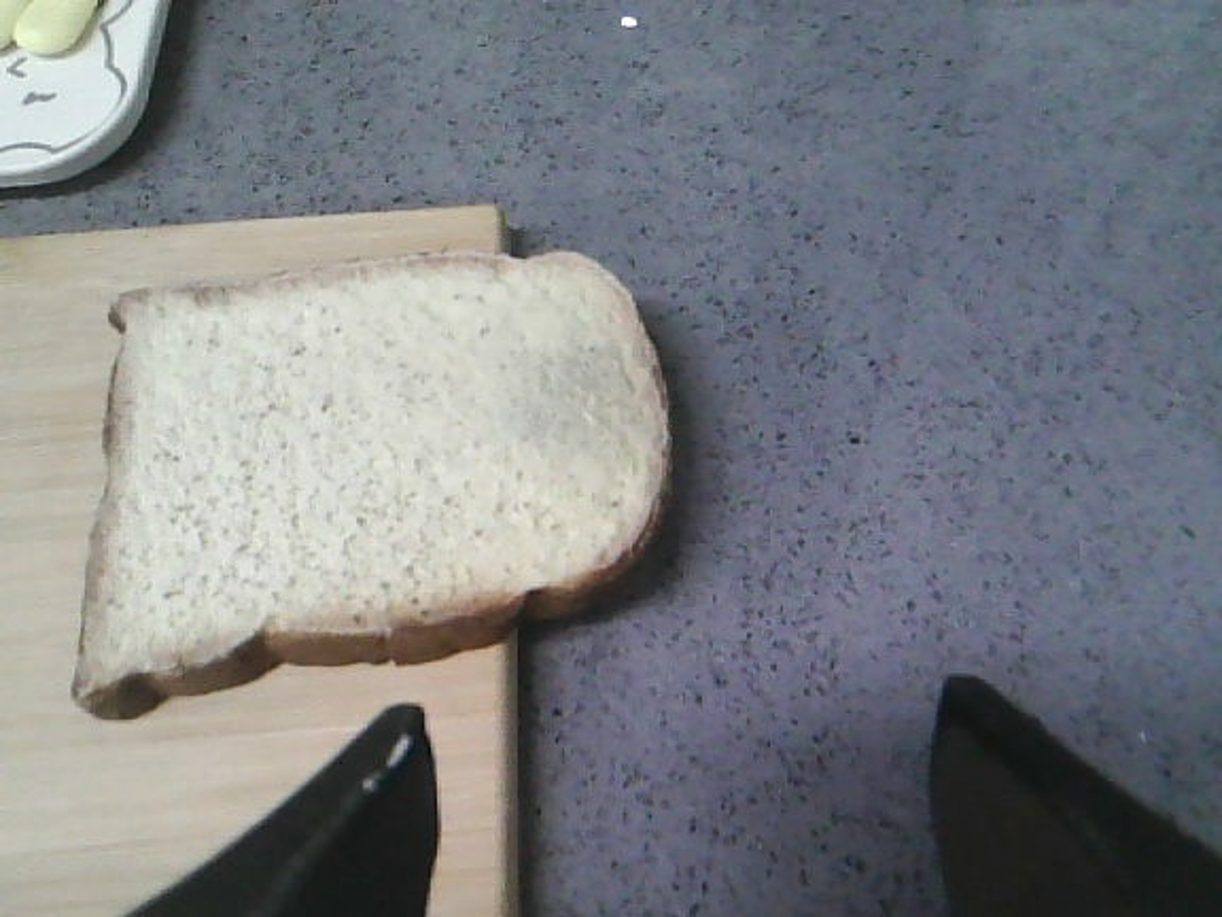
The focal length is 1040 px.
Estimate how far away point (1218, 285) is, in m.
0.318
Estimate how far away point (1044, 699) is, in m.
0.261
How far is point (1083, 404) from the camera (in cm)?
30.0
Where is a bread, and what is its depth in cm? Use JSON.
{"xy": [374, 461], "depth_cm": 25.9}
